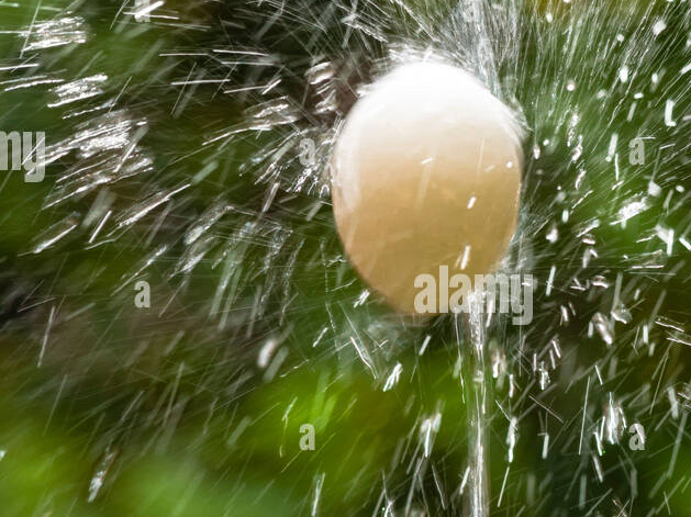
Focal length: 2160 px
**Question:** Quick one: depth of the white egg at (426, 181)? Reply in plain English.
**Answer:** Maybe 47.5 cm.

**Question:** How far away from the viewer does the surface at (152, 419) sit? Reply in plain English.
**Answer:** It's about 49.3 cm away.

**Question:** How far is the white egg at (426, 181) to the surface at (220, 132)? Reply in plain English.
**Answer:** Looks like 5.5 cm.

